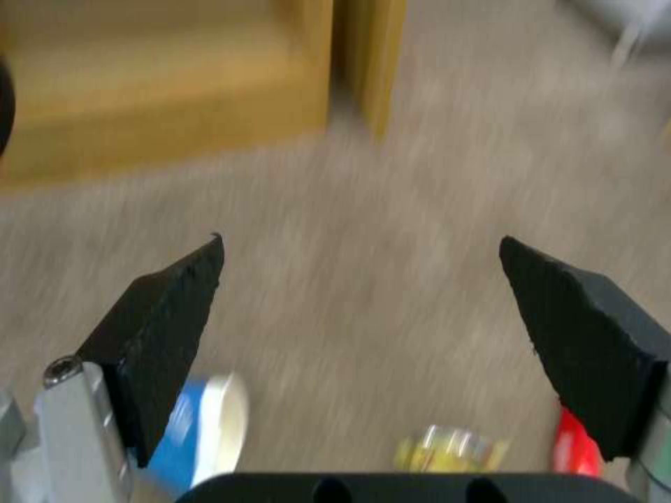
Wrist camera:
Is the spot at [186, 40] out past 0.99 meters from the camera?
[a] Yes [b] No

b

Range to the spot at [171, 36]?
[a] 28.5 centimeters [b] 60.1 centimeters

b

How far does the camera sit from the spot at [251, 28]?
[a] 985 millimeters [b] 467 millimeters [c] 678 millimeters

c

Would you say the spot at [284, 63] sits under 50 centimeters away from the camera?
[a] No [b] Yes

a

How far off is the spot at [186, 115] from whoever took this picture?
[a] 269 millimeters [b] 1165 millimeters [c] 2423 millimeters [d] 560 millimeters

d

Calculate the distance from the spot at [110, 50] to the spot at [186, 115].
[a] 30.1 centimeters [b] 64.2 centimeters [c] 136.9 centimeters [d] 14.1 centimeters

d

